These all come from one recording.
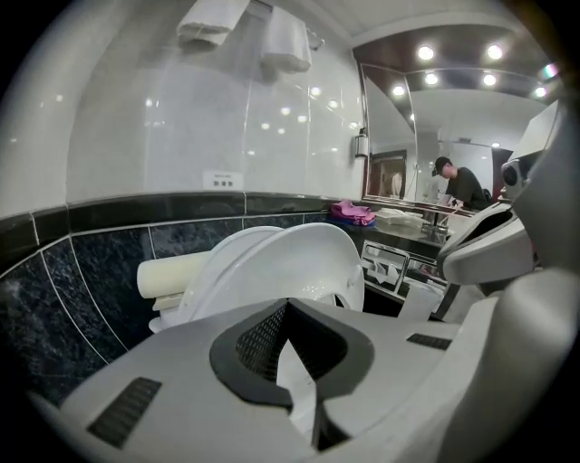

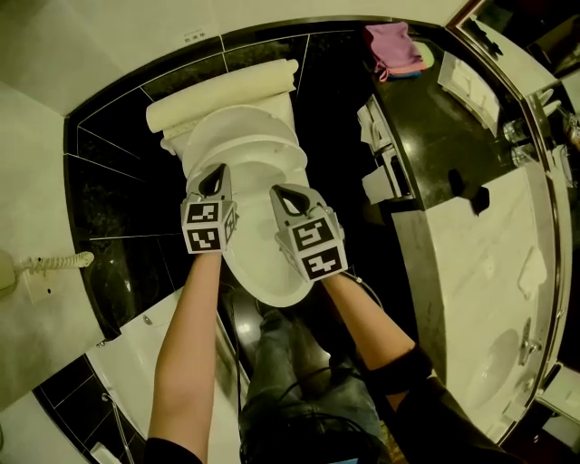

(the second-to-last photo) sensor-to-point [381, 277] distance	0.402 m
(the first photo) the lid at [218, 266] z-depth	0.160 m
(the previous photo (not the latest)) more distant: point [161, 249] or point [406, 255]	Point [406, 255]
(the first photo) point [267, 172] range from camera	0.373 m
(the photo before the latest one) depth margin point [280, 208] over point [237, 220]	0.073 m
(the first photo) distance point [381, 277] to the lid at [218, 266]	0.493 m
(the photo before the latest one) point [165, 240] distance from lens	0.255 m
